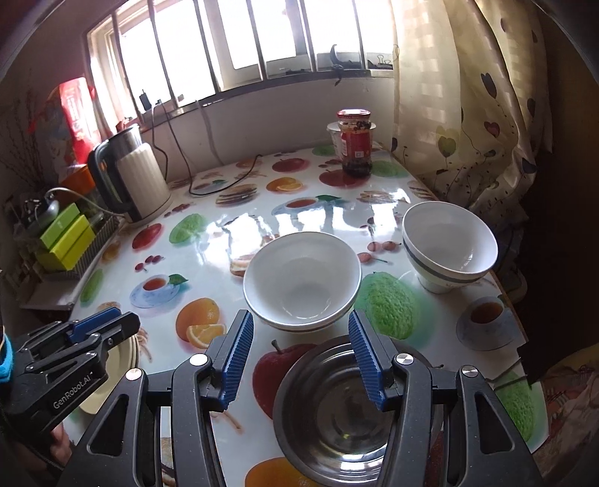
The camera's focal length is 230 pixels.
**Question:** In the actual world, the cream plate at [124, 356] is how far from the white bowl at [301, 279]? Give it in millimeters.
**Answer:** About 240 millimeters.

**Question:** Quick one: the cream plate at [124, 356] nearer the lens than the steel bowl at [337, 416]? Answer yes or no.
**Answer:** no

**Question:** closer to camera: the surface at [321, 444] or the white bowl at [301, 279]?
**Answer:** The nearer one is the surface at [321, 444].

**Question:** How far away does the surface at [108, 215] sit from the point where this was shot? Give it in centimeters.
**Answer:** Roughly 52.0 centimeters from the viewpoint.

